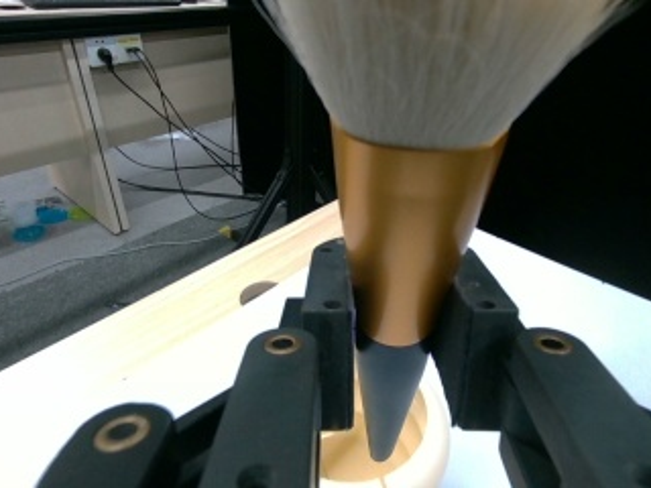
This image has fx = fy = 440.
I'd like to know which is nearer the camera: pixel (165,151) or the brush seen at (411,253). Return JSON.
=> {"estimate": "brush seen at (411,253)"}
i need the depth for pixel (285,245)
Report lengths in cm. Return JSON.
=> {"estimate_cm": 54}
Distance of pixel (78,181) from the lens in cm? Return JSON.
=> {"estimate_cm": 177}
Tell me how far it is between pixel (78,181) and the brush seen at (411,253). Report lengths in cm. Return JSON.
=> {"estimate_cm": 197}
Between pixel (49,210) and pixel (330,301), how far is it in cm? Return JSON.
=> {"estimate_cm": 205}
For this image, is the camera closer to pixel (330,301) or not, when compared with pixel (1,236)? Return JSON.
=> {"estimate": true}
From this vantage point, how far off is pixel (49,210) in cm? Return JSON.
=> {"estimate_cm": 181}
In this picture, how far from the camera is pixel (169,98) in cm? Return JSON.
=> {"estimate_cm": 164}
